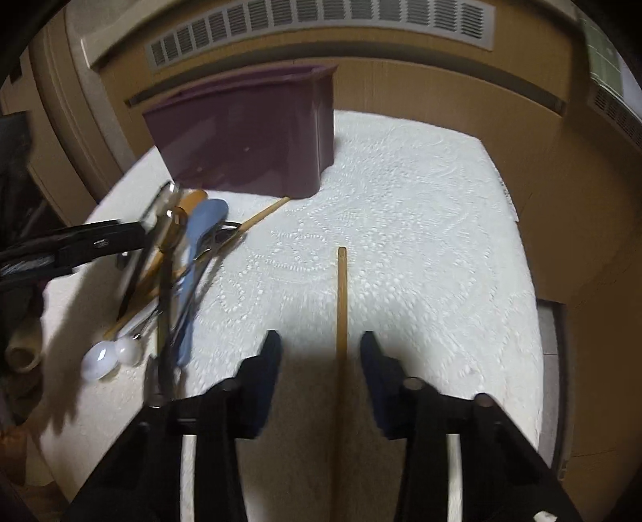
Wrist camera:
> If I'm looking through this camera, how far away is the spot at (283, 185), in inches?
7.8 in
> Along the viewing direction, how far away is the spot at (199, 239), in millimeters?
175 mm
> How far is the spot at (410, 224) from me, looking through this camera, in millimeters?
181 mm
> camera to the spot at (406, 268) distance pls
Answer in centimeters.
15.9 cm
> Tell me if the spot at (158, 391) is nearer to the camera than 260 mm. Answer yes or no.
yes
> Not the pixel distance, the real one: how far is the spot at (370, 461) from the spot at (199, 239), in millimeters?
188 mm
